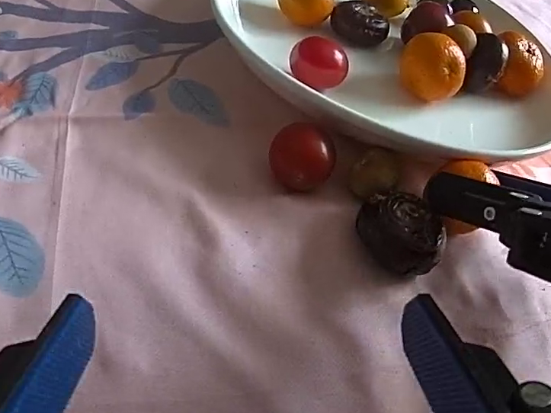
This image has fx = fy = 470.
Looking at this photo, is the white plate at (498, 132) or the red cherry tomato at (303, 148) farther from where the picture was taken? The white plate
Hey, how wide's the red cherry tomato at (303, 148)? Approx. 3.0 cm
